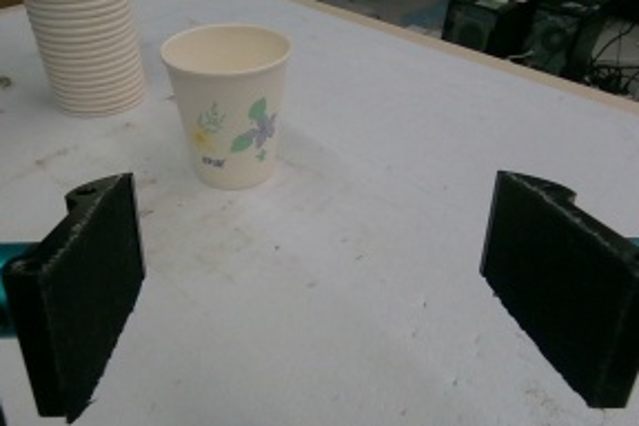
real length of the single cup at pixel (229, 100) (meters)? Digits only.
0.096

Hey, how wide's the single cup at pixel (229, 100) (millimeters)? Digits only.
58

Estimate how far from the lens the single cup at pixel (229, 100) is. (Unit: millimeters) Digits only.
255

